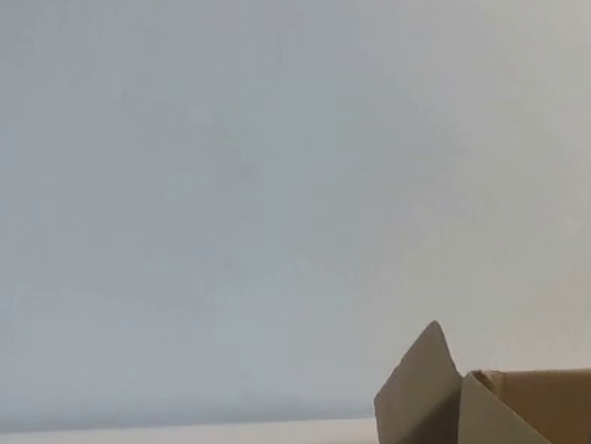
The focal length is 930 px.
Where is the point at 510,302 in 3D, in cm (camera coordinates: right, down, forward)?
(18.3, 6.8, 78.5)

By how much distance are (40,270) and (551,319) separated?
426 millimetres

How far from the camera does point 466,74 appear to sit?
29.03 inches

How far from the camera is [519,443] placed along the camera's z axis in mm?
438

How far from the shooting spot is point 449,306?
30.64 inches

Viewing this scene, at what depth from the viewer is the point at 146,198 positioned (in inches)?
28.37

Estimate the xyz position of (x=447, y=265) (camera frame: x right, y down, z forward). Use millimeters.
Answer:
(127, 36, 770)

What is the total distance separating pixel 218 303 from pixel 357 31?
0.784 ft

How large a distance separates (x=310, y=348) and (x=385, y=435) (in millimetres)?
156

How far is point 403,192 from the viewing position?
75.1 cm

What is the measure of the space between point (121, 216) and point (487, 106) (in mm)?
300

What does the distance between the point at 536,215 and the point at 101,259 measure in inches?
14.00

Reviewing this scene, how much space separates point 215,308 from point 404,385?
22.2 cm

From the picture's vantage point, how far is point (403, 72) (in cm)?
72.9

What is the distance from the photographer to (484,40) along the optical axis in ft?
2.41

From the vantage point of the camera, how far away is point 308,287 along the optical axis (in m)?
0.76

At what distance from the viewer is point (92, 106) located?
70.0 cm

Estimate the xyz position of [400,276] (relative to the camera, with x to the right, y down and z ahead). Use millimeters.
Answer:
(87, 45, 766)
